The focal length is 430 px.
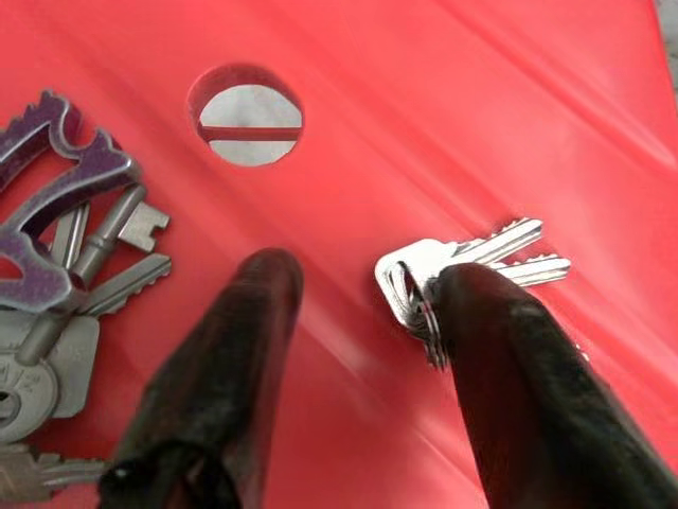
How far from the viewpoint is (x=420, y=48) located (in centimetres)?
13.1

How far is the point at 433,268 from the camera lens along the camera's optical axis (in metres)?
0.108

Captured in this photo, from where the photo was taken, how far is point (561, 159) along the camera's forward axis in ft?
0.413

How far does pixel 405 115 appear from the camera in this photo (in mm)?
127

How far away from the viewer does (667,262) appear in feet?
0.388

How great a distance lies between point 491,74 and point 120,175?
0.111 m

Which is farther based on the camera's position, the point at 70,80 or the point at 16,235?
the point at 70,80

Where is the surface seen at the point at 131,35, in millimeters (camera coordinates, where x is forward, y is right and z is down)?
(126, -61, -64)

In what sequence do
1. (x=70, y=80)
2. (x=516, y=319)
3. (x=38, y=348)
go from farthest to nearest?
(x=70, y=80) > (x=38, y=348) > (x=516, y=319)

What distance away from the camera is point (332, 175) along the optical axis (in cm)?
12.2

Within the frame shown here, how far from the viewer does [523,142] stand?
12.7 cm

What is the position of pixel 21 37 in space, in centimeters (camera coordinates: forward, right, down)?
(12.4, -9.2, -6.2)

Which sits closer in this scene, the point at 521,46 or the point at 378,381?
the point at 378,381

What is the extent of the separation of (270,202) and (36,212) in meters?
0.056

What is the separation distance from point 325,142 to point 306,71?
24 mm

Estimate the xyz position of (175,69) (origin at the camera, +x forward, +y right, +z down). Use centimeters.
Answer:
(12.6, -4.8, -5.3)

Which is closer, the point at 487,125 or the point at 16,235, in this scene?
the point at 16,235

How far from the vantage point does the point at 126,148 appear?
120 mm

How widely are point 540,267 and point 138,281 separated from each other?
0.106m

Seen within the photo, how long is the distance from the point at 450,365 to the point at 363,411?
0.100 ft

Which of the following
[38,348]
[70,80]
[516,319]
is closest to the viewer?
[516,319]

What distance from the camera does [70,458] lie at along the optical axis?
0.098m
